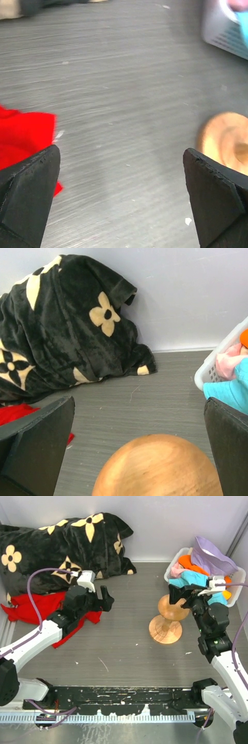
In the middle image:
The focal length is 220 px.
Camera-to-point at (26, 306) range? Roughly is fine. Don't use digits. fifty-two centimetres
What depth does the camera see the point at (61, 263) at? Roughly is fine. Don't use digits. fifty-one centimetres
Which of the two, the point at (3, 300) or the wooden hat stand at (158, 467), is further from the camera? the point at (3, 300)
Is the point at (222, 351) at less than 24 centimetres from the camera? no
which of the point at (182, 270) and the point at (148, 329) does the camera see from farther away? the point at (148, 329)
